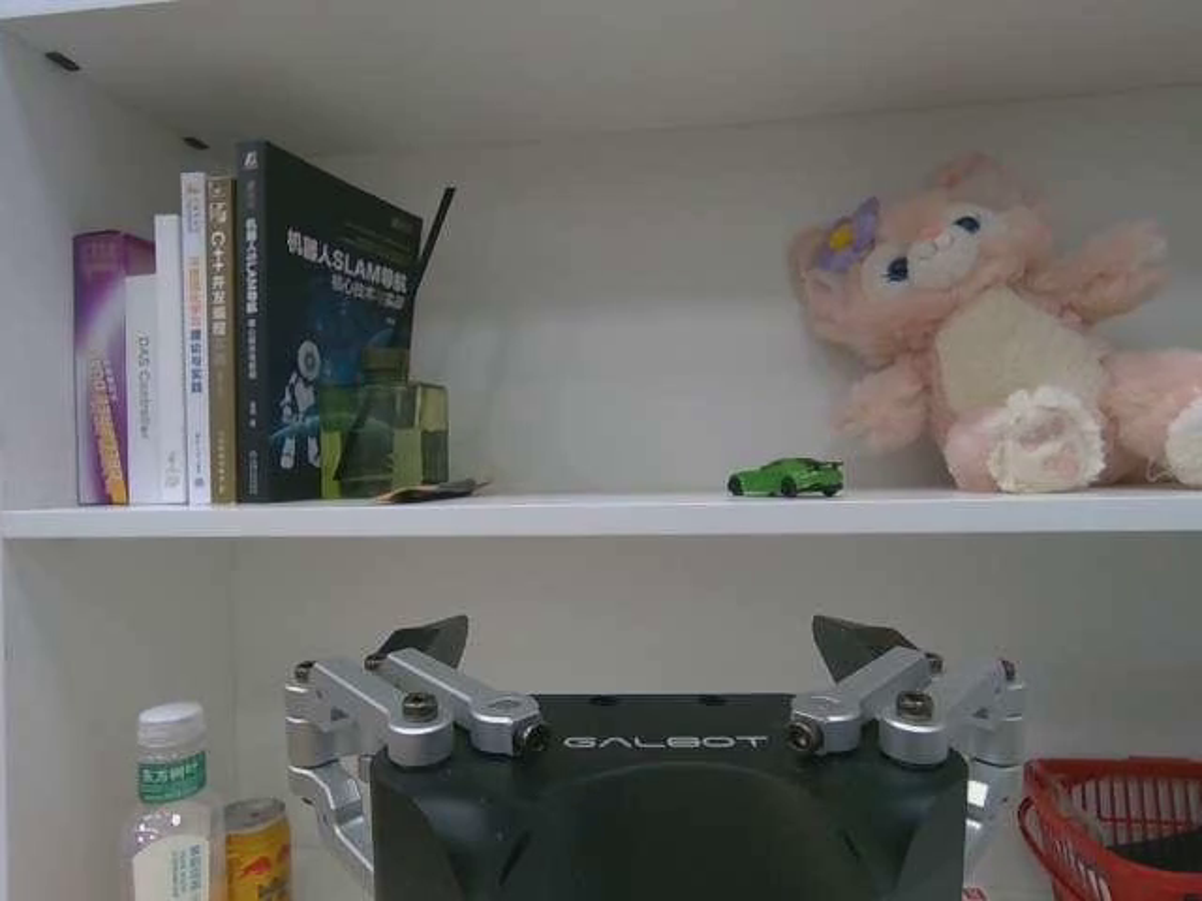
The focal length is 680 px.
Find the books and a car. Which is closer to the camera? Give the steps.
Books: pixel (245, 329), depth ≈ 51.1 cm
Car: pixel (787, 477), depth ≈ 44.5 cm
Compare the depths: 44.5 < 51.1
Answer: car
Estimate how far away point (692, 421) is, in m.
0.643
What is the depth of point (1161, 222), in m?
0.580
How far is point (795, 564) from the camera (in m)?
0.643
